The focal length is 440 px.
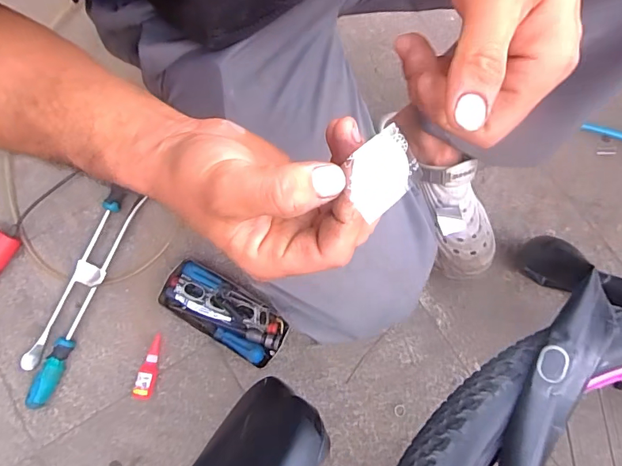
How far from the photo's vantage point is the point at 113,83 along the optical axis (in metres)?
0.282

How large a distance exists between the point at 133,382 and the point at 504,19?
65.8 centimetres

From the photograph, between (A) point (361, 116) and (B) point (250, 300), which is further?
(B) point (250, 300)

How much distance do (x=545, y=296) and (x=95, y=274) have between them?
0.699m

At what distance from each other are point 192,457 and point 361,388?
0.876 feet

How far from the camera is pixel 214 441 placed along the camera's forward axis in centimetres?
42.5

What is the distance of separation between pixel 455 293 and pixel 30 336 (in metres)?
0.664

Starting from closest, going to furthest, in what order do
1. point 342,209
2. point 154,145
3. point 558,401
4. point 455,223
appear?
1. point 342,209
2. point 154,145
3. point 558,401
4. point 455,223

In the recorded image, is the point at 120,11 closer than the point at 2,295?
Yes

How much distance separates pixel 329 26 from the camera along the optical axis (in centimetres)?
44.8

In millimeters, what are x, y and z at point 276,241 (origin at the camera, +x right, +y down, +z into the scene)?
(-19, 5, 235)

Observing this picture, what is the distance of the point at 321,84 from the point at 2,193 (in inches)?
23.46

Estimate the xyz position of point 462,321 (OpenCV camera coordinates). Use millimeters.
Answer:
(235, 138, 686)

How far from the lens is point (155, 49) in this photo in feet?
1.250

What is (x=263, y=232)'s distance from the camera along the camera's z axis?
0.236m

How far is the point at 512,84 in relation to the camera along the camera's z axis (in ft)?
0.709

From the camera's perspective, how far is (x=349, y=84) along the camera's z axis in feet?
1.521

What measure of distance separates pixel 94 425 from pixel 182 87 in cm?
51.9

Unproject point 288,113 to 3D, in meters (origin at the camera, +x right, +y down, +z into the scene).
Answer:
(-0.020, -0.109, 0.401)

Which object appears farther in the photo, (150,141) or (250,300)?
(250,300)

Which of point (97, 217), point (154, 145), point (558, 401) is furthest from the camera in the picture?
point (97, 217)

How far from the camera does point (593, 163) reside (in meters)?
0.754

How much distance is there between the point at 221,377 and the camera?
66.3 centimetres
